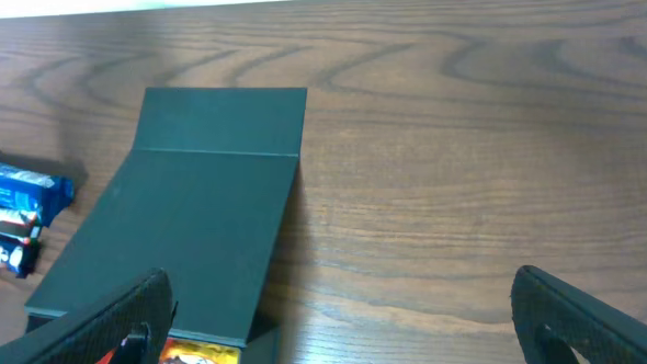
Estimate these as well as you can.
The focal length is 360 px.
From the camera, how far is the shiny blue foil packet seen at (24, 190), in m? I'd say 0.369 meters.
is the shiny blue foil packet seen at (24, 190) on the gripper's right side
Return a boolean. false
